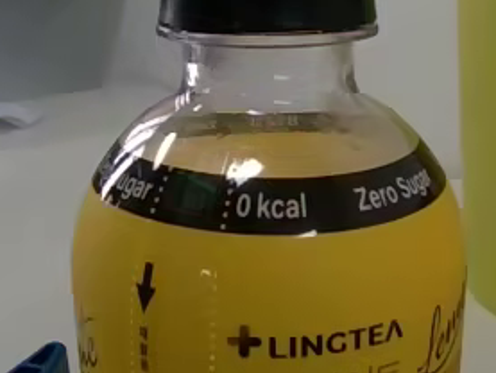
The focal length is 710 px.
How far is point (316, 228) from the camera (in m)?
0.09
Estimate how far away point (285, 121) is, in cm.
9.5
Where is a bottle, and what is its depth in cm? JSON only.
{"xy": [271, 303], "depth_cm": 8.6}
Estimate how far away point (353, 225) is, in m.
0.09
